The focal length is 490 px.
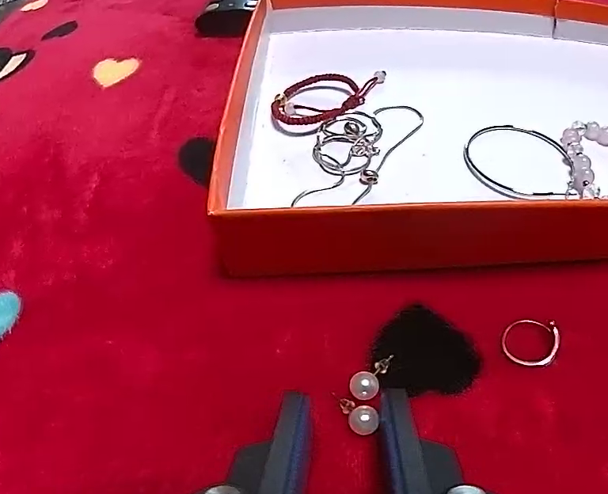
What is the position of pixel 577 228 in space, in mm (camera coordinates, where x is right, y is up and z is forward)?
(86, 7, 137)

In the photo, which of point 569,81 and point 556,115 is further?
point 569,81

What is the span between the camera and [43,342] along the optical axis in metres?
0.143

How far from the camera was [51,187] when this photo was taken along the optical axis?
0.194 meters

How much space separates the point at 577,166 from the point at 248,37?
15.8 cm

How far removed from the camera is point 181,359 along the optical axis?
13.7cm

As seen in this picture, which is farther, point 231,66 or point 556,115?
point 231,66

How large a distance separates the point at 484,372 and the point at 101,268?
13.1 centimetres

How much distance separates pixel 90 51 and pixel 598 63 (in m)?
0.324

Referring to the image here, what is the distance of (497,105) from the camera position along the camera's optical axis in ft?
0.702

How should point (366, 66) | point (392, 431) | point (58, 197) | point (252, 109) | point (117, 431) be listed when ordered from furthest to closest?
point (366, 66) > point (252, 109) > point (58, 197) > point (117, 431) > point (392, 431)

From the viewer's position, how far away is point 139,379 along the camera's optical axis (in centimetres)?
13.3

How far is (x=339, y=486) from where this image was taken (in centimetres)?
11.0

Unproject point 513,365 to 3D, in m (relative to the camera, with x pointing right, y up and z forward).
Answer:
(0.060, -0.034, 0.129)

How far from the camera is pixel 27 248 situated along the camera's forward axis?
0.562 feet

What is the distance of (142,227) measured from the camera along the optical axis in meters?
0.175

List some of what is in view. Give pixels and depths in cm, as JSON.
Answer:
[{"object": "red blanket", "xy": [47, 218], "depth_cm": 18.1}]
